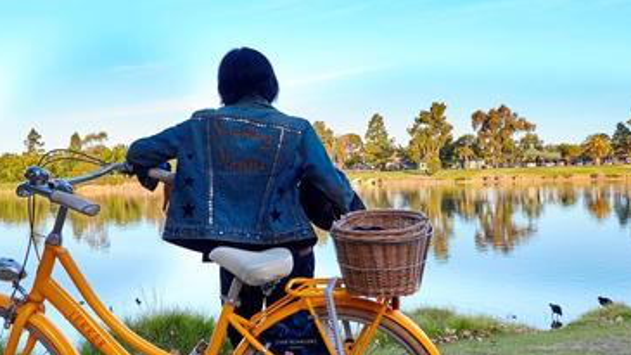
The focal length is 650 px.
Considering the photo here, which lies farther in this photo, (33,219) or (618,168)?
(618,168)

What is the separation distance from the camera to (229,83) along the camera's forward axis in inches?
109

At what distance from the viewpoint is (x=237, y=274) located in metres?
2.37

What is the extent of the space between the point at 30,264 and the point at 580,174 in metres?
81.5

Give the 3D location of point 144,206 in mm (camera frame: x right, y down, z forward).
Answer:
(-13887, 2400, 53979)

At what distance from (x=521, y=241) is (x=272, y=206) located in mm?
25531

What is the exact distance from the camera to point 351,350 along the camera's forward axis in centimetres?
250

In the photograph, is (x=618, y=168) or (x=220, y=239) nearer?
(x=220, y=239)

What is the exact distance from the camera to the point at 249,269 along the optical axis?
2350mm

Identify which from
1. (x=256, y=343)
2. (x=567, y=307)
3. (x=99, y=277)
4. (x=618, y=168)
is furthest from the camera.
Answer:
(x=618, y=168)

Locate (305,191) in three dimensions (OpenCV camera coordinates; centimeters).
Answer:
(-4, 6, 284)

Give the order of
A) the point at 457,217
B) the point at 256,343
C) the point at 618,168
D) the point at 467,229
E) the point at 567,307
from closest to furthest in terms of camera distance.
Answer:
the point at 256,343
the point at 567,307
the point at 467,229
the point at 457,217
the point at 618,168

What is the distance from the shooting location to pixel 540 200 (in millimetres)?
50503

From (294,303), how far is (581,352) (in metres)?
3.66

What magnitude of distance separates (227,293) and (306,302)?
1.13ft

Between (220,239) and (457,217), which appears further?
(457,217)

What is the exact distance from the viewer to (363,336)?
246cm

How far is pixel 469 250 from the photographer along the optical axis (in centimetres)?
2432

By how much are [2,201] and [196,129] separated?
69.4 m

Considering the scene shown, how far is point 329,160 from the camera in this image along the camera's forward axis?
103 inches

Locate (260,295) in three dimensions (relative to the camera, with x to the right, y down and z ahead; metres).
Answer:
(-0.23, 0.50, 2.79)

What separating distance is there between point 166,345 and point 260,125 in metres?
5.57

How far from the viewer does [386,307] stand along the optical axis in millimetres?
2439
